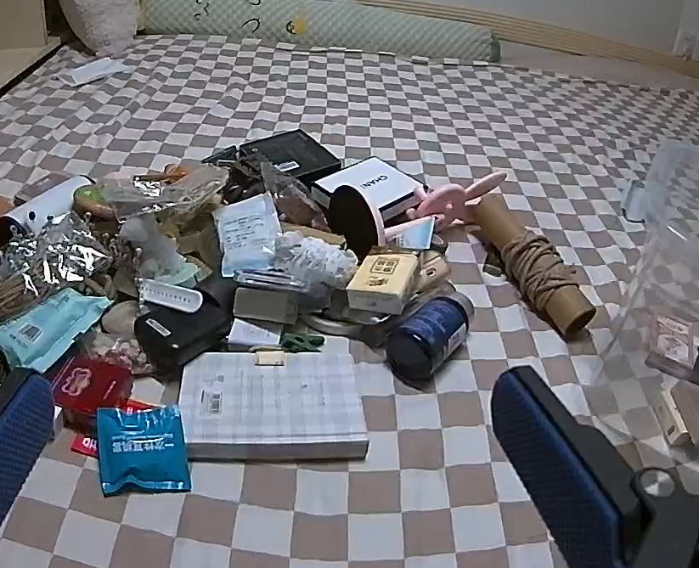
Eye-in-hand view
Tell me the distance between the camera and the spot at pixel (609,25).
126.9 cm
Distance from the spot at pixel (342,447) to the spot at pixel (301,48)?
96.2 cm
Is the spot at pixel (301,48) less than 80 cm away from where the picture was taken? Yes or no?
no
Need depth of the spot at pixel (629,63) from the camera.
131.8 cm
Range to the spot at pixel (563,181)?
78.9 cm
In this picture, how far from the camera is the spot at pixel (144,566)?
29.1 cm
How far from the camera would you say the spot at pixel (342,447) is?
38.7 cm
